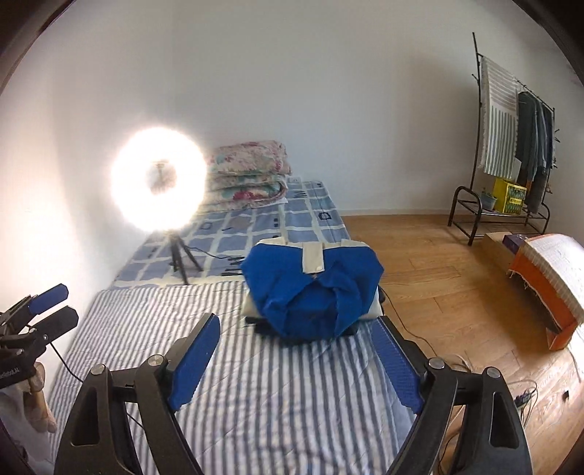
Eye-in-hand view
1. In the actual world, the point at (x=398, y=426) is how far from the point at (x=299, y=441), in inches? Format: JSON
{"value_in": 6.3}
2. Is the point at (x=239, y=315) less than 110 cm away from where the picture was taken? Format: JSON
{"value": true}
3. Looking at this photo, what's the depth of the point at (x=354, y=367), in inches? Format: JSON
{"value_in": 13.9}
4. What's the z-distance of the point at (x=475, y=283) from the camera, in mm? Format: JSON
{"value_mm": 898}
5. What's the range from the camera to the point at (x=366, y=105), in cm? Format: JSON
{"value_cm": 119.3}
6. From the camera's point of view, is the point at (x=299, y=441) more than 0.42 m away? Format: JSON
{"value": false}
